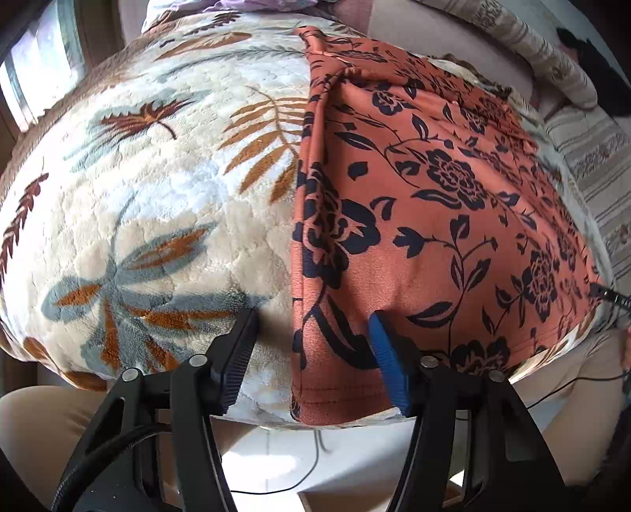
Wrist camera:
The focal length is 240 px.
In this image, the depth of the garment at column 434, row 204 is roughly 158 millimeters.
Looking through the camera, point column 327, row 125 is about 175 millimeters away.
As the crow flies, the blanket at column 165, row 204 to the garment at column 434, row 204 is 183 millimeters.
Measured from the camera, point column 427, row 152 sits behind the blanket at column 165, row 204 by 64 millimeters.
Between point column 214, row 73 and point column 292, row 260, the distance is 266 millimeters.
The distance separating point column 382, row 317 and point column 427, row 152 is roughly 170 millimeters.
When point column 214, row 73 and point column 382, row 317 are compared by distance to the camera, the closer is point column 382, row 317.
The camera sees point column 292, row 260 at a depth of 123 millimeters.
